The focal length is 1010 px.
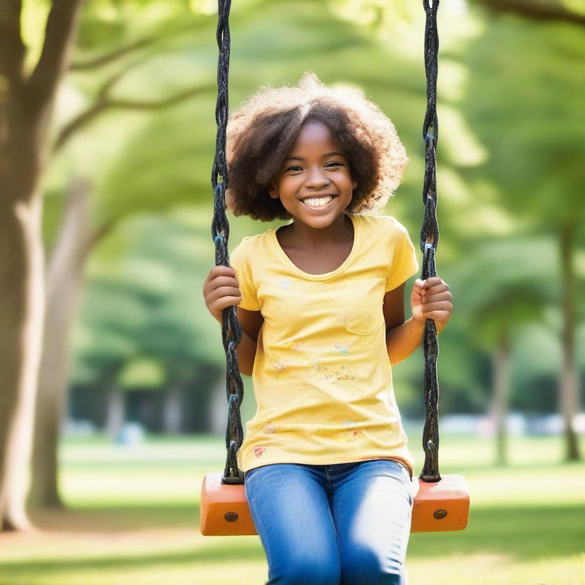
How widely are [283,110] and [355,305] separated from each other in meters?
0.68

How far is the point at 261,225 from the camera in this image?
1314 centimetres

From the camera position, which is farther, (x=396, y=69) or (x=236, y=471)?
(x=396, y=69)

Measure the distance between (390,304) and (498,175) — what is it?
11.7 meters

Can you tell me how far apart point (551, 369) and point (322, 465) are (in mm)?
33120

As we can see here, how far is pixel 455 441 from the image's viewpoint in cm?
3356

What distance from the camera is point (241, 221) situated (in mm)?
14102

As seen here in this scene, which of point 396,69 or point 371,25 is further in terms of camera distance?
point 396,69

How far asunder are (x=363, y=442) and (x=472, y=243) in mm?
17112

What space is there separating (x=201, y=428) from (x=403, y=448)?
34.6m

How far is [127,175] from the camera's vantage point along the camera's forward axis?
1238 centimetres

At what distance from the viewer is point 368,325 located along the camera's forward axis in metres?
2.94

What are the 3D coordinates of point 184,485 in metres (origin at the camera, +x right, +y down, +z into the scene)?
(-1.68, 3.02, 15.79)

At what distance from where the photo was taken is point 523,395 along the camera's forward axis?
37.8 metres

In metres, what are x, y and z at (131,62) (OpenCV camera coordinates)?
(-1.93, -2.76, 12.12)

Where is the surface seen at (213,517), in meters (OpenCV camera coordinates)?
(-0.22, 0.64, 2.88)

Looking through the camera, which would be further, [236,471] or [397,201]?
[397,201]

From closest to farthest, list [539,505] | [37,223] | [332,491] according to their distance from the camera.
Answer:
[332,491] < [37,223] < [539,505]

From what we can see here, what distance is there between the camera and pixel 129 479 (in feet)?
57.6

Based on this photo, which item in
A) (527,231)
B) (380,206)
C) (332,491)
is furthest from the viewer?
(527,231)

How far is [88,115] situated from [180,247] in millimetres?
16043

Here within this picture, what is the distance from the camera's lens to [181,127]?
1217cm

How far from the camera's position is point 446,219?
1436 centimetres
